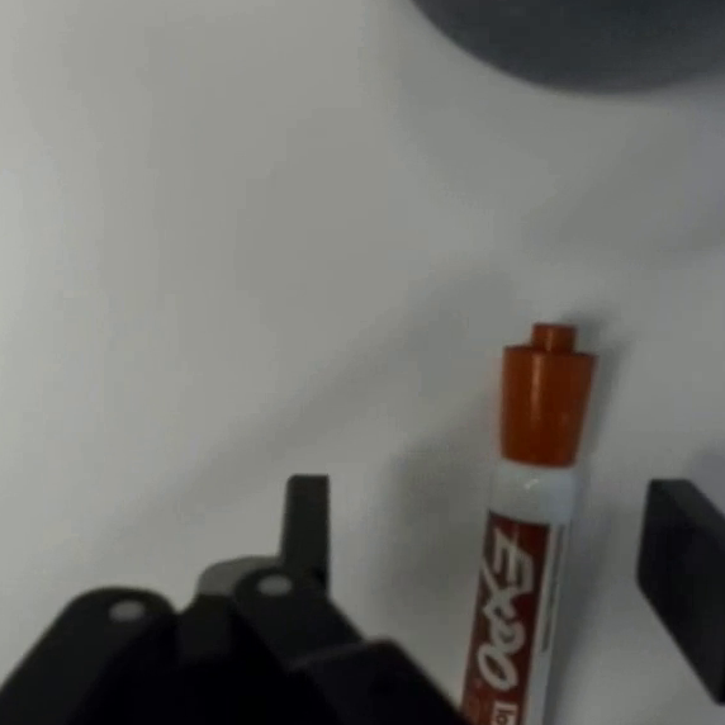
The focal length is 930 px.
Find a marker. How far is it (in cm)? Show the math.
Position in the image: (529, 512)
Edges: (485, 525), (569, 535)
Apparent size = √((569 - 485)² + (535 - 525)²) = 85 px
Real size ≈ 1.7 cm
Distance = focal length × real size / apparent size = 930 × 1.7 / 85 = 18.6 cm
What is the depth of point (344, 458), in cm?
20.3
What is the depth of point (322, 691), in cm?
9.4
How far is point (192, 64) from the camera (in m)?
0.191
